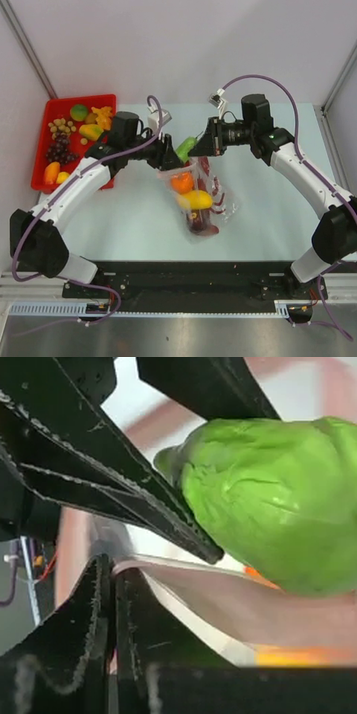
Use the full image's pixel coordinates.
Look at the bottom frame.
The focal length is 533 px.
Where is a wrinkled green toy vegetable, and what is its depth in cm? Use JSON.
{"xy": [296, 503], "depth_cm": 14.3}
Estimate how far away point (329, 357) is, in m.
0.443
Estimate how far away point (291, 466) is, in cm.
14.6
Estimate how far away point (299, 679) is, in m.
0.034
